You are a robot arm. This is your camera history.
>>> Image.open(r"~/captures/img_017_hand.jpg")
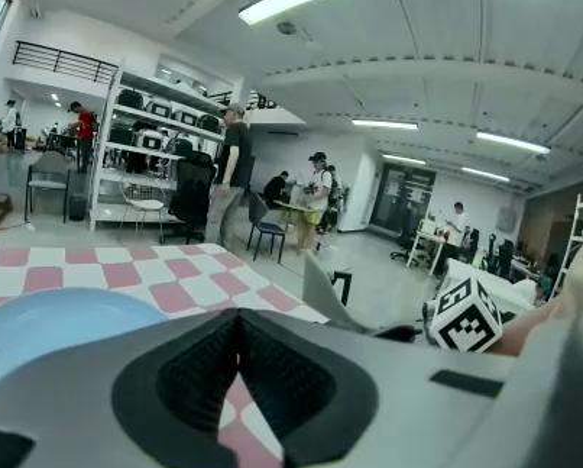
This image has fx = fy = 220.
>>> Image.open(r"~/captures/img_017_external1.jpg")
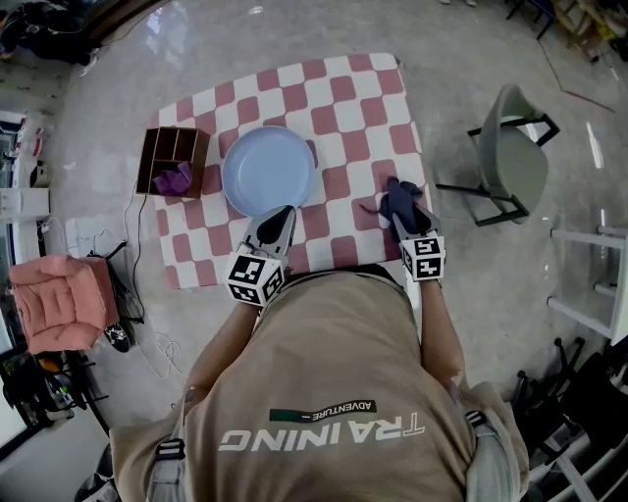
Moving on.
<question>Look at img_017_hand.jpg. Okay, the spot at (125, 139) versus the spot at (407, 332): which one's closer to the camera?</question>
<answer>The spot at (407, 332) is the nearer one.</answer>
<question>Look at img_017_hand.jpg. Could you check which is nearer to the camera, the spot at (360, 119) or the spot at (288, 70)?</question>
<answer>The spot at (288, 70) is nearer the lens.</answer>
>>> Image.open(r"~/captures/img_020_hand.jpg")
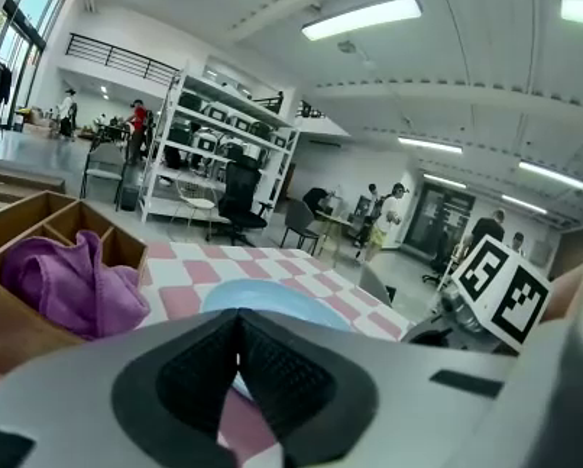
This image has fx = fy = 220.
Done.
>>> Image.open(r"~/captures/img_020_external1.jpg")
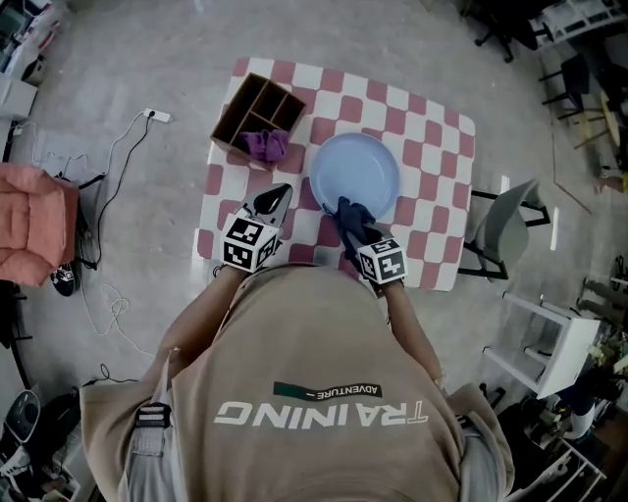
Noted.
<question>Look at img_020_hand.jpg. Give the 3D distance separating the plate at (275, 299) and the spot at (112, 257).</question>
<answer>Roughly 0.28 m.</answer>
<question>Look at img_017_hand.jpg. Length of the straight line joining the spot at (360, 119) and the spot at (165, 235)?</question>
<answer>About 3.97 m, straight-line.</answer>
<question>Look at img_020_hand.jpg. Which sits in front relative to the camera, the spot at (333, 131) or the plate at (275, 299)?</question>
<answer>Pretty sure it's the plate at (275, 299).</answer>
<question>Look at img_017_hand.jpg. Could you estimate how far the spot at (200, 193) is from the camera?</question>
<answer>2.43 m.</answer>
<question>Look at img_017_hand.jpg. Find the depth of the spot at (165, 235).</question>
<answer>Somewhere near 2.42 m.</answer>
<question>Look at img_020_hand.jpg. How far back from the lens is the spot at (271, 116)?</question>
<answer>Around 3.02 m.</answer>
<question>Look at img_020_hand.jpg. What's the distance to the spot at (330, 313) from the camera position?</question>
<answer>Roughly 0.39 m.</answer>
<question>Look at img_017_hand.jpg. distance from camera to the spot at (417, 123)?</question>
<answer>About 3.41 m.</answer>
